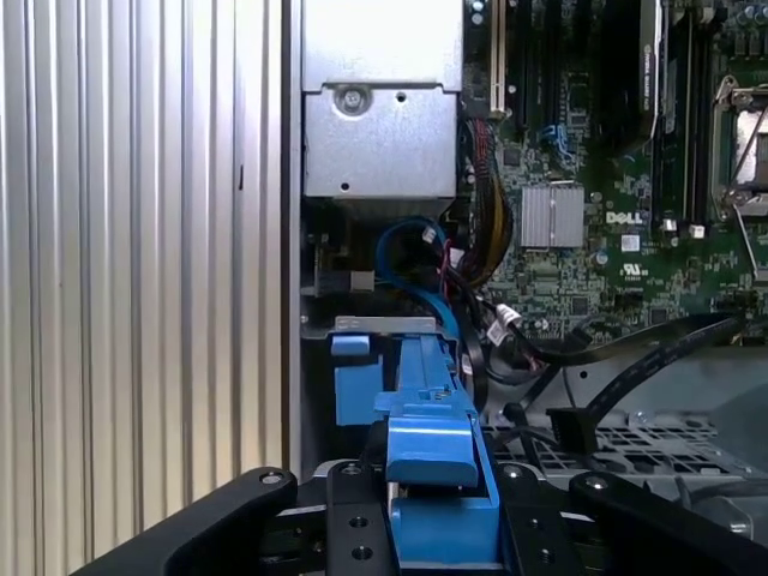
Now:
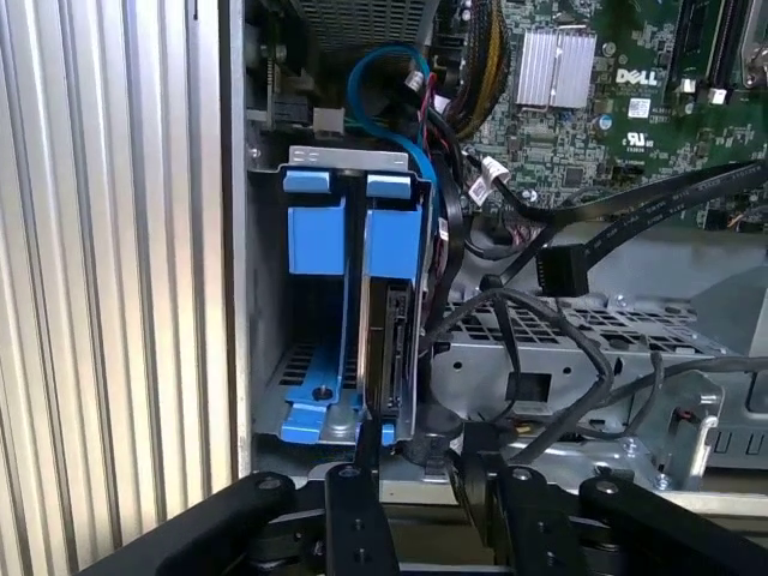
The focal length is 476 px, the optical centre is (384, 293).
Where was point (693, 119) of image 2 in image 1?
[679, 250]
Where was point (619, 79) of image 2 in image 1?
[609, 220]
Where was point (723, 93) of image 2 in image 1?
[701, 228]
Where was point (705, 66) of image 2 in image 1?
[681, 208]
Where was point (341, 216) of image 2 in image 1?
[380, 372]
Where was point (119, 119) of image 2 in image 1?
[172, 274]
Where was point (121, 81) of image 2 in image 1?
[176, 243]
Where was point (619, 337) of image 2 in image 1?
[644, 458]
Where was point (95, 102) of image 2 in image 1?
[152, 262]
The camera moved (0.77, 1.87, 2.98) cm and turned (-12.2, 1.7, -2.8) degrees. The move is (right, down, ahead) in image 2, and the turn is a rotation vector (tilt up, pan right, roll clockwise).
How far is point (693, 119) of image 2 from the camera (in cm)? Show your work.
Same point in image 1: (679, 250)
Lens distortion: small
Corrected for the turn = (679, 250) rotated by (12.2, -1.7, 2.8) degrees = (675, 161)
Parallax in y = 161 - 119 = 42 px
Pixels from centre = 161 - 293 = -132 px
Depth = (focal length * move down - pixels from centre * move ahead) / parallax = (476 * 1.87 - (-132) * 2.98) / 42 = (890.12 - (-393.36)) / 42 = 1283.48 / 42 = 30.6 cm
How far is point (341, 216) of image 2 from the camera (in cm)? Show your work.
Same point in image 1: (380, 372)
Lens distortion: small
Corrected for the turn = (380, 372) rotated by (12.2, -1.7, 2.8) degrees = (365, 269)
Parallax in y = 269 - 216 = 53 px
Pixels from centre = 269 - 293 = -24 px
Depth = (focal length * move down - pixels from centre * move ahead) / parallax = (476 * 1.87 - (-24) * 2.98) / 53 = (890.12 - (-71.52)) / 53 = 961.64 / 53 = 18.1 cm
